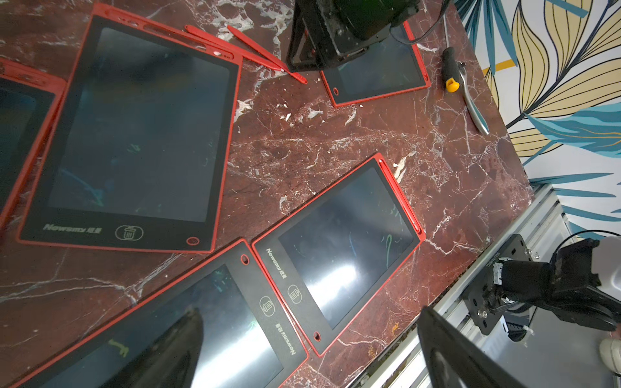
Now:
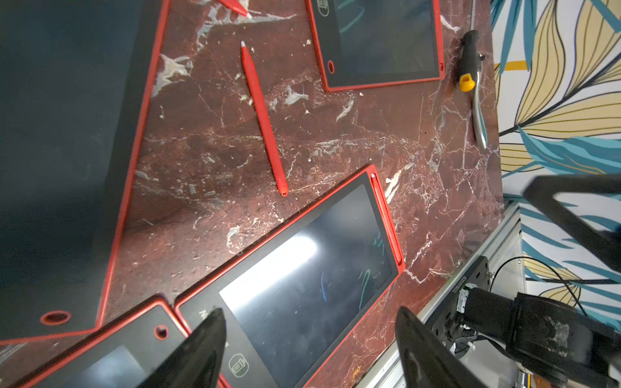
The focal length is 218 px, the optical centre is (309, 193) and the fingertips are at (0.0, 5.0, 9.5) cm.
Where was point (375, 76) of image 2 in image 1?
[370, 92]
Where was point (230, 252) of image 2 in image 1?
[282, 213]
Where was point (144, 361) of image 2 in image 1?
[236, 277]
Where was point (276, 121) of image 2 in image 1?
[303, 129]
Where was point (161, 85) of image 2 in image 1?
[238, 115]
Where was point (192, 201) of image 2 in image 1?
[257, 179]
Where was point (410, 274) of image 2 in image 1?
[433, 244]
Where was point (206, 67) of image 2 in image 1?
[260, 103]
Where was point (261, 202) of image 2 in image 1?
[299, 180]
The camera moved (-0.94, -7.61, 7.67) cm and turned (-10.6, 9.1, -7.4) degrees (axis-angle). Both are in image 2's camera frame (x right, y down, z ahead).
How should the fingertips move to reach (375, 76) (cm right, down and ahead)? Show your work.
Match in image 1: (370, 92)
Lens distortion: small, but non-square pixels can throw off triangulation
Depth by eye ≈ 24.3 cm
Right of the camera ≈ 7.3 cm
Down from the camera ≈ -12.2 cm
Offset = (right, down, depth) − fingertips = (7.3, -12.2, 24.3) − (0.0, 5.0, 9.5) = (7.3, -17.2, 14.8) cm
Between the fingers? no
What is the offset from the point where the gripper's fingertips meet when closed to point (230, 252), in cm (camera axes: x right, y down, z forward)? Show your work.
Match in image 1: (282, 213)
Lens distortion: small
Without the rotation = (282, 213) rotated by (10.6, -9.1, 7.4) degrees = (246, 166)
Parallax in y = 166 − 252 = -86 px
Pixels from centre = 166 − 193 = -27 px
Depth = (focal length × move down − pixels from centre × move ahead) ÷ parallax = (218 × (-7.61) − (-27) × 7.67) ÷ (-86) = (-1658.98 − (-207.09)) ÷ (-86) = -1451.89 ÷ (-86) = 16.9 cm
Right of the camera ≈ -6.1 cm
Down from the camera ≈ 4.3 cm
Offset = (right, down, depth) − fingertips = (-6.1, 4.3, 16.9) − (0.0, 5.0, 9.5) = (-6.1, -0.7, 7.4) cm
Between the fingers? no
